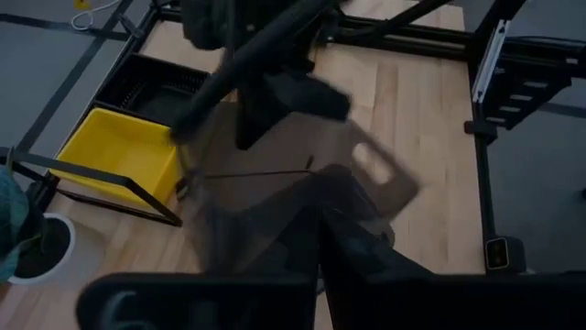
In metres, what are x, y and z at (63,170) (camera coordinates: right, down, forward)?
(-0.261, 0.002, 0.331)

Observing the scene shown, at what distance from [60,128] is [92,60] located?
0.493m

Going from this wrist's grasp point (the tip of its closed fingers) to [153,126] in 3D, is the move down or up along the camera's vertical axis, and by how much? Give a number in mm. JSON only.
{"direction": "up", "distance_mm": 81}

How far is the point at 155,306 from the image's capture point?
3.4 centimetres

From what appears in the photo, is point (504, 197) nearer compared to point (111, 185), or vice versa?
point (111, 185)

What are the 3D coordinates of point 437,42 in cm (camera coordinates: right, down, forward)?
(32.8, -28.9, 68.0)

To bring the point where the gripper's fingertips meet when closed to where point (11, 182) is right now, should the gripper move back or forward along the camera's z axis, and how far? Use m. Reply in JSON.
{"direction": "forward", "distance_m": 0.187}

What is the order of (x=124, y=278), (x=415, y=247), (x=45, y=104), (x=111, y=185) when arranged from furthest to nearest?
(x=45, y=104)
(x=415, y=247)
(x=111, y=185)
(x=124, y=278)

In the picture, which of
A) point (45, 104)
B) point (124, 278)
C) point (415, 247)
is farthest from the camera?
point (45, 104)

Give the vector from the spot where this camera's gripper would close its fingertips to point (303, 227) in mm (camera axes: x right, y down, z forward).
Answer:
(-8, -2, -27)

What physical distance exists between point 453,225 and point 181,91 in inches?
20.94

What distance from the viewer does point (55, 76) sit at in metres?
1.707

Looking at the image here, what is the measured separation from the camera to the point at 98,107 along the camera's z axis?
445mm

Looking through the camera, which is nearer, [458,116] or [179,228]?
[179,228]

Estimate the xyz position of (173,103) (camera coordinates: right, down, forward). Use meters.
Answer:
(-0.222, -0.118, 0.538)

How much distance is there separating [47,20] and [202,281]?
2666 millimetres

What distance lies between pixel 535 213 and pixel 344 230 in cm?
174.7

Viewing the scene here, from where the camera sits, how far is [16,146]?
1.495m

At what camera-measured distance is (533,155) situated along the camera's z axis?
154.5 centimetres

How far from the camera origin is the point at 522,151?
155.5cm

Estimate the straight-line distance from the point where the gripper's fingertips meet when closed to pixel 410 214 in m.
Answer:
0.441

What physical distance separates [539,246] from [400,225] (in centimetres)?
127.0

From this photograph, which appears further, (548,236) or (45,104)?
(45,104)

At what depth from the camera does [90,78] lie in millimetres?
1704

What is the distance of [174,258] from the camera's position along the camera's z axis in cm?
46.2

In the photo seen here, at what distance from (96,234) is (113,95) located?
228 millimetres

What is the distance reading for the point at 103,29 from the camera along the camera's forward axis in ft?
6.227
